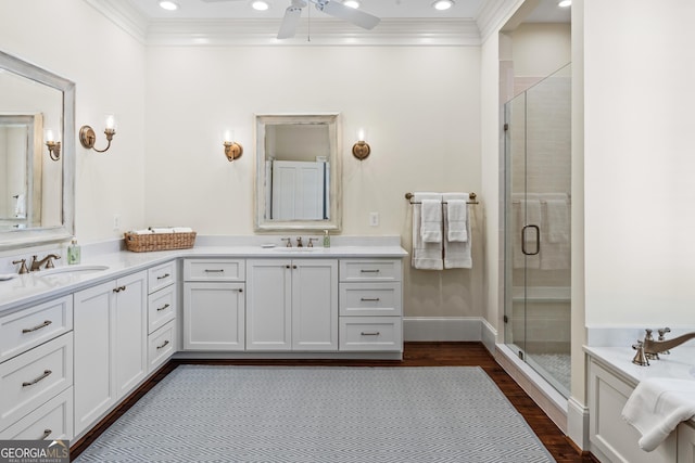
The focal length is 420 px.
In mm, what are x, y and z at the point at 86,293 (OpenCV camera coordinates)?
(-1274, 302, 2051)

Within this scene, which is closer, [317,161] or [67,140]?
[67,140]

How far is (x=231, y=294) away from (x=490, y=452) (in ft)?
6.69

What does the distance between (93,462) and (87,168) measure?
1.91 meters

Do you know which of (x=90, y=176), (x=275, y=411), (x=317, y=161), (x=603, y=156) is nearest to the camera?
(x=603, y=156)

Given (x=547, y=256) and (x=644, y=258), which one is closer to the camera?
(x=644, y=258)

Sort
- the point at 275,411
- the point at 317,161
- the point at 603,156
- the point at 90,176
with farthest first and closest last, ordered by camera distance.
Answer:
the point at 317,161 > the point at 90,176 > the point at 275,411 > the point at 603,156

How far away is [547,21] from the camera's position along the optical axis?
3.53 metres

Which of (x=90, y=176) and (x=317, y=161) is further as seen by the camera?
(x=317, y=161)

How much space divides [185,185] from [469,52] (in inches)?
109

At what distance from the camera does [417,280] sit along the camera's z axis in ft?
12.2

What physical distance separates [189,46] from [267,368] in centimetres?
280

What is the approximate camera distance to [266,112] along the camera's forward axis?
367cm

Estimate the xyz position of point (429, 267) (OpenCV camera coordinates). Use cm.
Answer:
(70, 30, 357)

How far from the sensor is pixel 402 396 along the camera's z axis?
104 inches

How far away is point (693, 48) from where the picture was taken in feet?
6.59

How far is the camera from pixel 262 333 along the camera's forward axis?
321cm

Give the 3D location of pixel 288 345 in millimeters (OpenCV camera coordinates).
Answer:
(-451, 869, 3205)

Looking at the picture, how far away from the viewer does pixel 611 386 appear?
1.80 m

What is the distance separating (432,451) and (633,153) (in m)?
1.72

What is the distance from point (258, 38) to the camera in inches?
144

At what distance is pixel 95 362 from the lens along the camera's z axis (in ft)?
6.97

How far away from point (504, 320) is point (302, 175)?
2.04m
